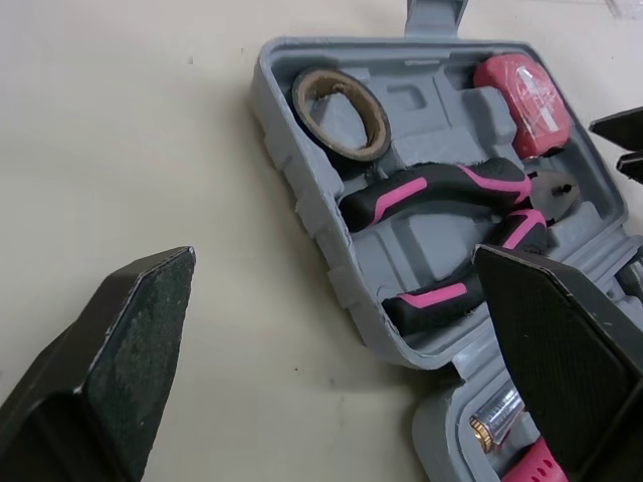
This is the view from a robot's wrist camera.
At what distance from the camera does the open tool case at (x=302, y=196) appear? 5.1in
Along the viewing direction, how far away is point (x=439, y=267)? 6.0in
What's the depth of point (x=556, y=92) in this frame? 8.8in
Calculate the distance from point (x=436, y=30) to the open tool case at (x=302, y=196). 5.0in
